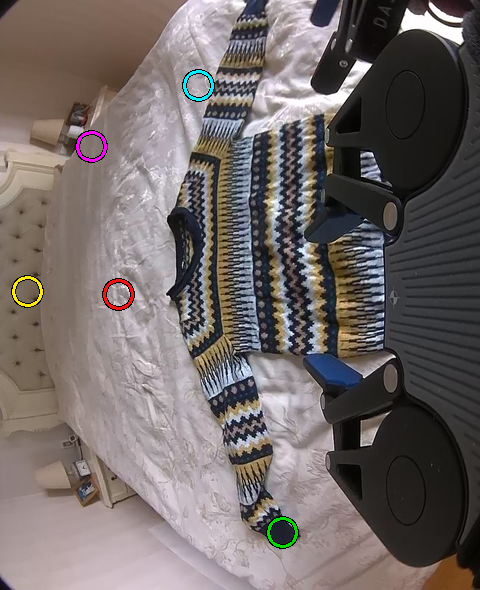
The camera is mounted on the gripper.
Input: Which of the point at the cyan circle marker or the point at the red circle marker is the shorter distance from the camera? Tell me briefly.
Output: The point at the cyan circle marker, I think.
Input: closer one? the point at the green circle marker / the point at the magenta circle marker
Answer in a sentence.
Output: I'd say the point at the green circle marker.
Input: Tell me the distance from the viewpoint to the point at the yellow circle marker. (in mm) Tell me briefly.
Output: About 1277 mm.
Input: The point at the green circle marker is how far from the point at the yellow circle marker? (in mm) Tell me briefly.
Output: ~1734 mm
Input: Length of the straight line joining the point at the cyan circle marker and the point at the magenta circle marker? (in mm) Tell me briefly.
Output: Roughly 841 mm in a straight line.
